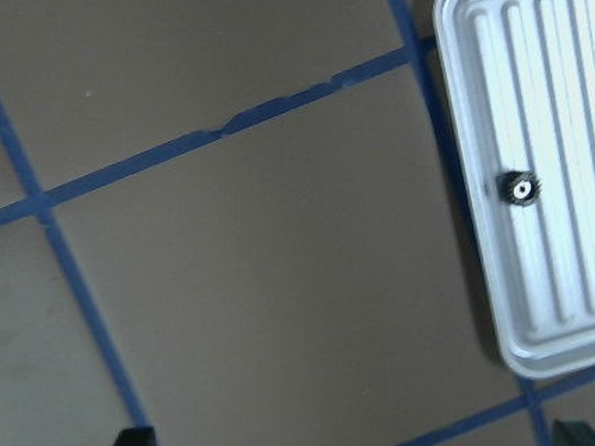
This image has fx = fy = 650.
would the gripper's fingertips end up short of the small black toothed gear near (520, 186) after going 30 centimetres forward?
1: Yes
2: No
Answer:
2
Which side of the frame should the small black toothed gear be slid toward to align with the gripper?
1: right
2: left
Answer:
2
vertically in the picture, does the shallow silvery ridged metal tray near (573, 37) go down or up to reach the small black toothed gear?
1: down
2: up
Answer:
1
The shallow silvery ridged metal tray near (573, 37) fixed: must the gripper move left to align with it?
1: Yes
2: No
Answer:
2
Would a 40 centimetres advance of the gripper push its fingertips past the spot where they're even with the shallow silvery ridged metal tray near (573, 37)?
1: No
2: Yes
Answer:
2
